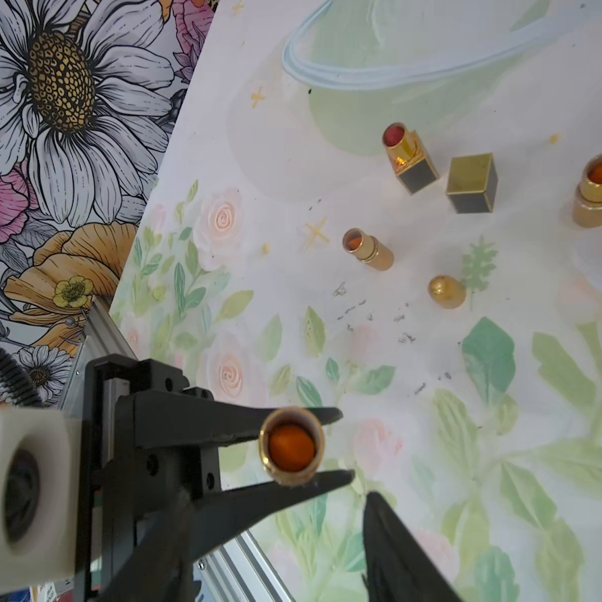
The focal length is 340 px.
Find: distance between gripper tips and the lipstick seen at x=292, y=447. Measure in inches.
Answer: 0.6
